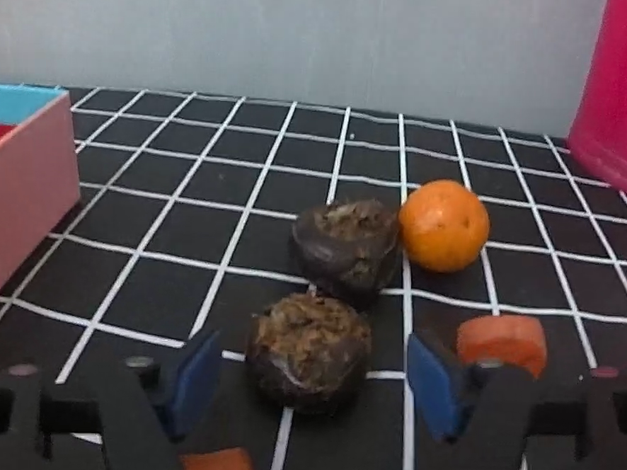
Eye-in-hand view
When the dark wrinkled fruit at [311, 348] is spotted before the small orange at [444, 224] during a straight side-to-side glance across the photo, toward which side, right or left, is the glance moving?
right
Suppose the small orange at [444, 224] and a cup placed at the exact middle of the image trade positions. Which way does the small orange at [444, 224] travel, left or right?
left
